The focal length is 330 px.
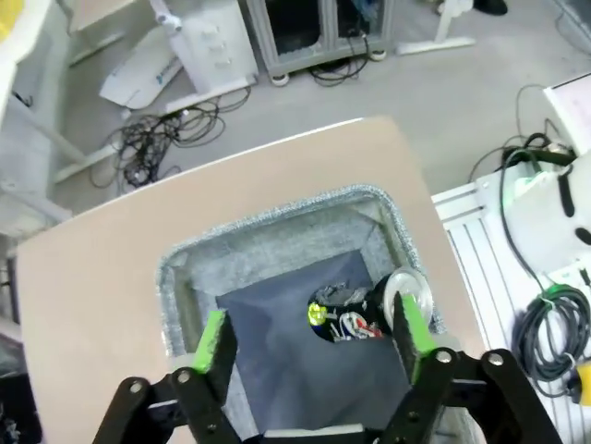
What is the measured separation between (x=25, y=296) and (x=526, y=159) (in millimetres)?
839

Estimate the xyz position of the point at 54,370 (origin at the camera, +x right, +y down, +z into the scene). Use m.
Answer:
(-0.329, 0.195, 0.341)

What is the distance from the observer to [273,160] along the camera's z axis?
1.289 ft

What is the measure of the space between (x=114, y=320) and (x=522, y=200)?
1.921 feet

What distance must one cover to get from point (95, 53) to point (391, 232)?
240.6 centimetres

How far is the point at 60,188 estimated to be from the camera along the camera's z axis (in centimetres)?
148.5

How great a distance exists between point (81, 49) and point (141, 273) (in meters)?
2.400

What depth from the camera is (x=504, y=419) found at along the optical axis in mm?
71

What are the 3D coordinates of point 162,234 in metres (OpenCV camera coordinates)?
(-0.159, 0.009, 0.379)

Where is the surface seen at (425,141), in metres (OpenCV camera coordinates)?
(0.546, -0.358, 1.312)

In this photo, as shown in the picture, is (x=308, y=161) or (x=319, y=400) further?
(x=308, y=161)

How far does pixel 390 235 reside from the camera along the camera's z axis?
31.2 centimetres

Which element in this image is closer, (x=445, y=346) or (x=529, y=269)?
(x=445, y=346)

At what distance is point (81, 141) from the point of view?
1554 mm

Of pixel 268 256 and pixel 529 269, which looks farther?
pixel 529 269

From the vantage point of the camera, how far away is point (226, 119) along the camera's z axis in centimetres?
145.9

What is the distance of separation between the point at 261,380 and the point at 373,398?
0.375 ft

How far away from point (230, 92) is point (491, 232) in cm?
137.2

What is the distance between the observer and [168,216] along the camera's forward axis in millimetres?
385

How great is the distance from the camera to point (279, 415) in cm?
30.2

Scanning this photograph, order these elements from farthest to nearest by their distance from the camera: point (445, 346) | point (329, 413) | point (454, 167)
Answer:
point (454, 167)
point (329, 413)
point (445, 346)

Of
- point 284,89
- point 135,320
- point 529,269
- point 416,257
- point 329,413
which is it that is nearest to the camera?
point 416,257

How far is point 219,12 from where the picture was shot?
1116mm
